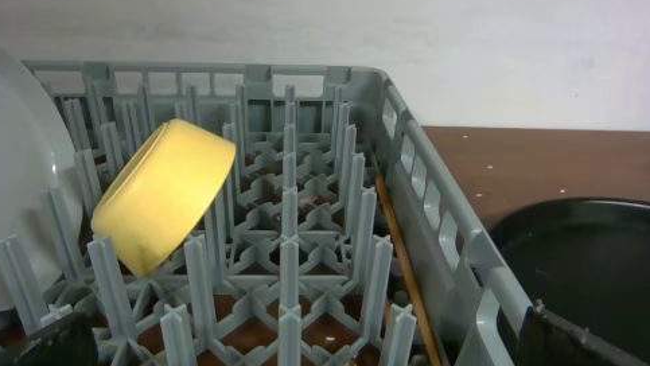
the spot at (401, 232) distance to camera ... 39 centimeters
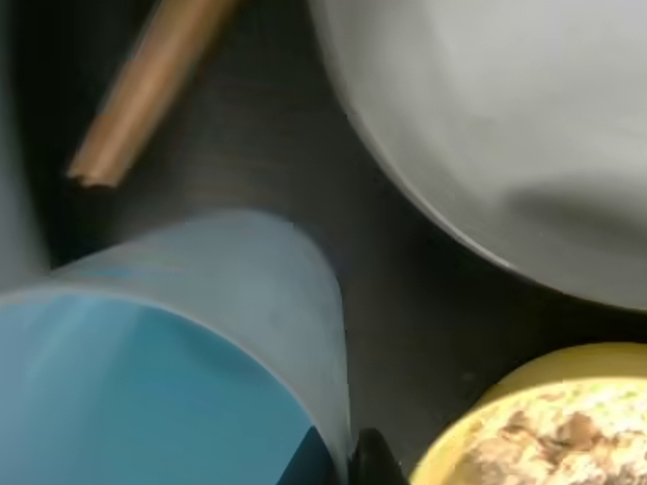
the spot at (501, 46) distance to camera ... 16 centimeters
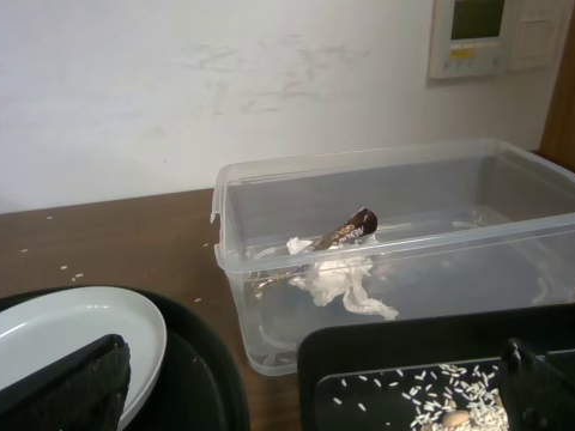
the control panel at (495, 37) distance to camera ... 56 centimeters
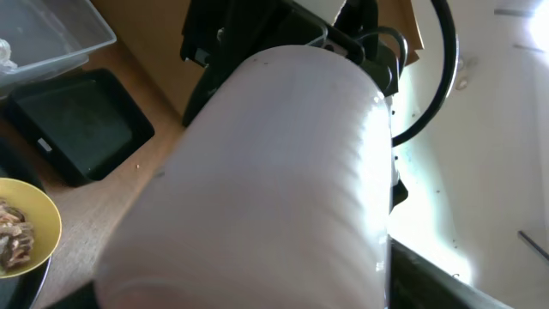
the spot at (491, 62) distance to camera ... 215 centimeters
